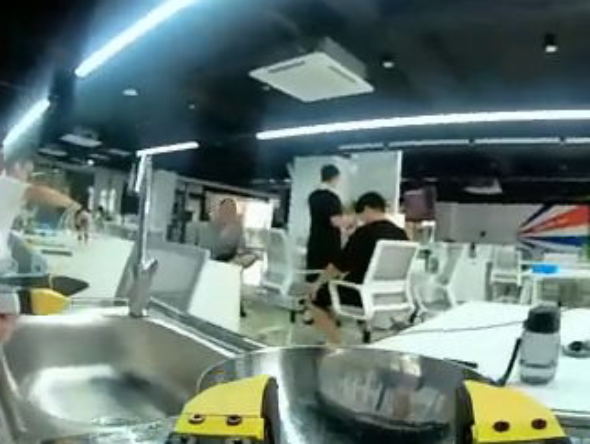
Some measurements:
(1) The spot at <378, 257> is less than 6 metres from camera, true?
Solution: Yes.
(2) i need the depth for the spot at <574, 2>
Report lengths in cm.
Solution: 196.6
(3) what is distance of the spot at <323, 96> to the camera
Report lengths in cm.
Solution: 413.1
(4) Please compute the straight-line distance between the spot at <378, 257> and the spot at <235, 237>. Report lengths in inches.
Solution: 95.4
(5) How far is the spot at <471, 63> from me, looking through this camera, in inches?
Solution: 125.6
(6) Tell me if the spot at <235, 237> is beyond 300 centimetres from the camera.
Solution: Yes.
